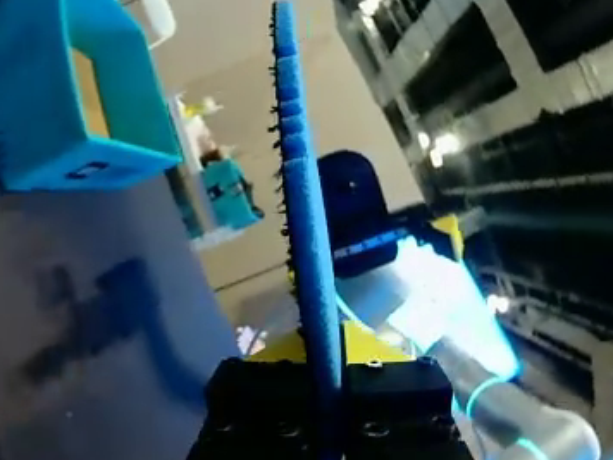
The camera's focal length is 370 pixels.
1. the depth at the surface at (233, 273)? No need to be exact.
Approx. 2.35 meters
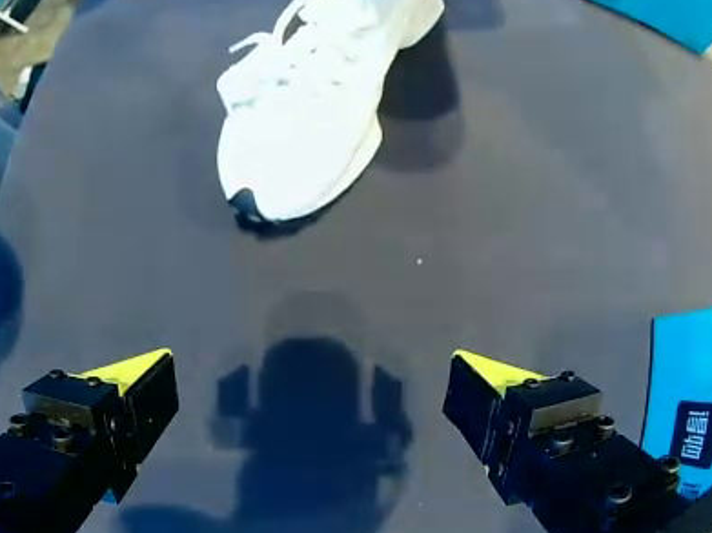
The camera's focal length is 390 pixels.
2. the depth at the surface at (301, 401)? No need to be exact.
Approx. 0.26 meters
